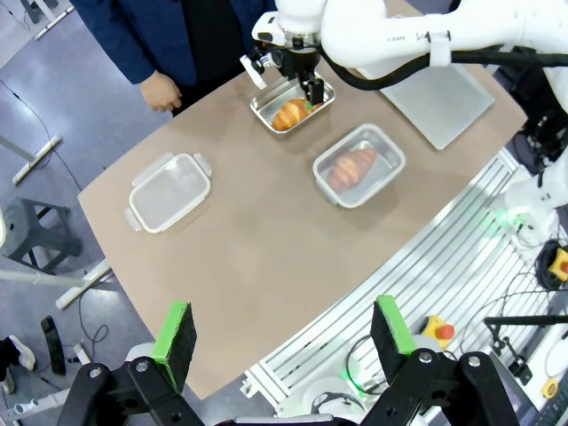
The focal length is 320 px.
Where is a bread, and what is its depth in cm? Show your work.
Position in the image: (353, 164)
Endpoints: (340, 156), (363, 178)
Apparent size = √((363 − 340)² + (178 − 156)²) = 32 px
True size ≈ 7.1 cm
Distance = focal length × true size / apparent size = 320 × 7.1 / 32 = 71.0 cm
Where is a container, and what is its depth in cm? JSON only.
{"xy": [389, 163], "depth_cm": 71.9}
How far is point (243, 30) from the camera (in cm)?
75.3
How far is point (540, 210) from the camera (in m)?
0.71
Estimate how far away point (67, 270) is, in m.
1.56
